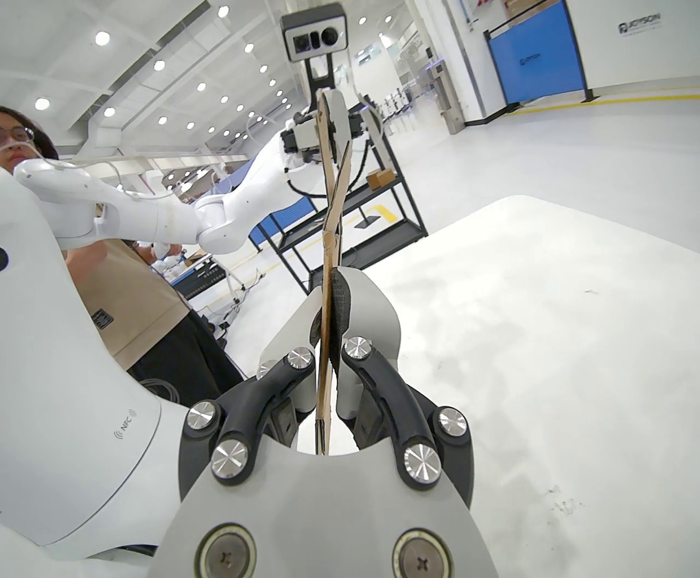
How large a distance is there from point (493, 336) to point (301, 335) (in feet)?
1.16

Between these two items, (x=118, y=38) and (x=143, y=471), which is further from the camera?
(x=118, y=38)

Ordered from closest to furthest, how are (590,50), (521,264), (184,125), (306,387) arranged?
(306,387) < (521,264) < (590,50) < (184,125)

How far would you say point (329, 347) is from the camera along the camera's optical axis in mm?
115

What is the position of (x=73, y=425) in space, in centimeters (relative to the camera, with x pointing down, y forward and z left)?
(15.3, 26.2, 27.8)

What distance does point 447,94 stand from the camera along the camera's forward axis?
13.369ft

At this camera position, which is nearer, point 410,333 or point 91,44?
point 410,333

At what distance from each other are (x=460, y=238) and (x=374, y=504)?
2.056 ft

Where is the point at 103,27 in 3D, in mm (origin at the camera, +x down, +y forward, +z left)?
(-2943, 2682, 2681)

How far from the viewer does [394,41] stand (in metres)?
4.58

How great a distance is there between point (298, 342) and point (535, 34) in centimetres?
439.8

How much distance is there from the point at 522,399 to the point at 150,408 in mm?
470

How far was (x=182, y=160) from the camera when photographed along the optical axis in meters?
5.24

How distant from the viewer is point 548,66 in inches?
106.97

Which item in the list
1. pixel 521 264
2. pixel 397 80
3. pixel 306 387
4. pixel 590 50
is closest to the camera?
pixel 306 387

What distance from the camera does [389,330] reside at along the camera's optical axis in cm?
9.1

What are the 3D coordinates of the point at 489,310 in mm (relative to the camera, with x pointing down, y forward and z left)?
(46, 394, -234)

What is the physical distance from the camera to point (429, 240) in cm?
67.4

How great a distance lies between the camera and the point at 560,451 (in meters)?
0.22

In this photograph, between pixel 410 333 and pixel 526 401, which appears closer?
pixel 526 401

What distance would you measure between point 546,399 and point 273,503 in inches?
12.83

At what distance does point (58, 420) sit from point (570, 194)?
2325 mm

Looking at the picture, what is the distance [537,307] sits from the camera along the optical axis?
0.35 m
